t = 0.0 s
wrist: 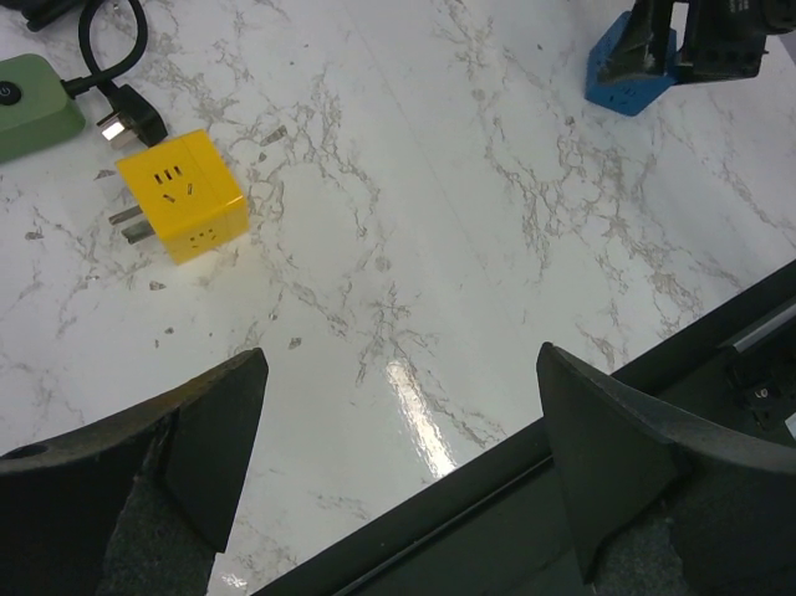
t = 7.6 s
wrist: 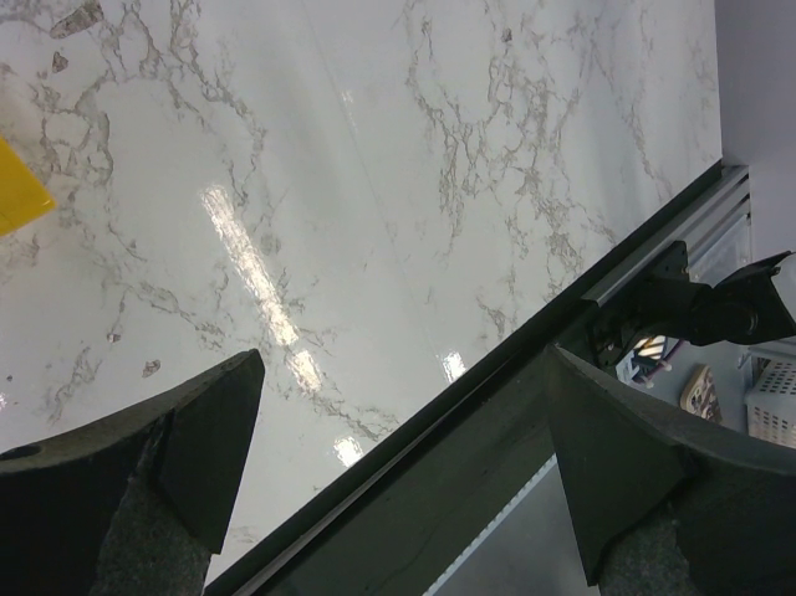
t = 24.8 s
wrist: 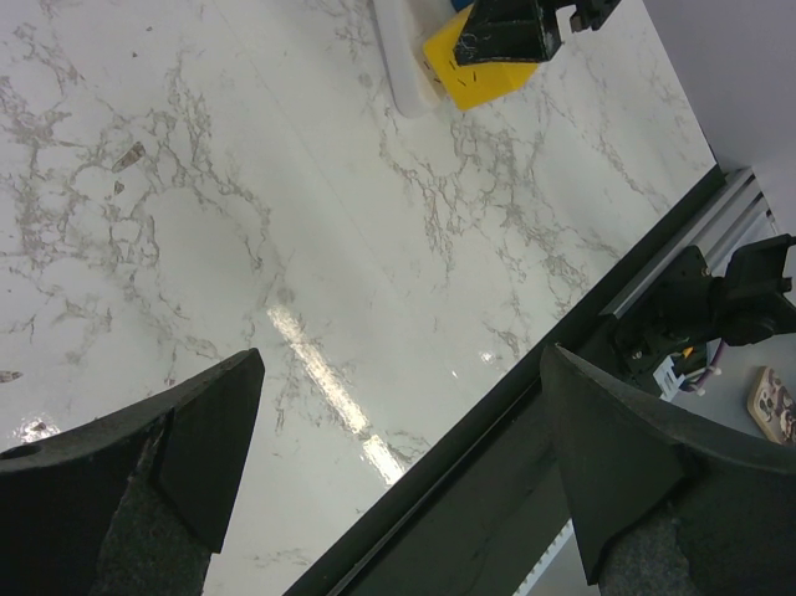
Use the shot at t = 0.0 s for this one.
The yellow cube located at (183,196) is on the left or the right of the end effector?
Left.
